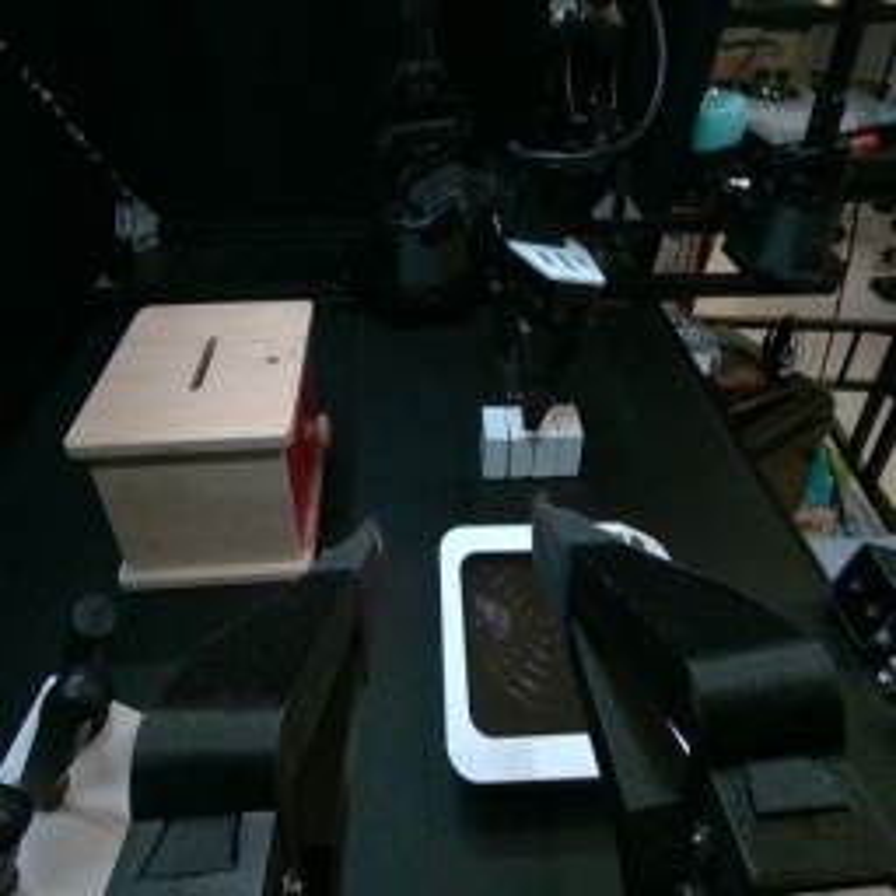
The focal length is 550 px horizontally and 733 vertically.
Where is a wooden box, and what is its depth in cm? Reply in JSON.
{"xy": [204, 439], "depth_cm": 36.9}
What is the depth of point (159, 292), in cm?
73.0
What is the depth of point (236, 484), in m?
0.395
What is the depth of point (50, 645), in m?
0.401
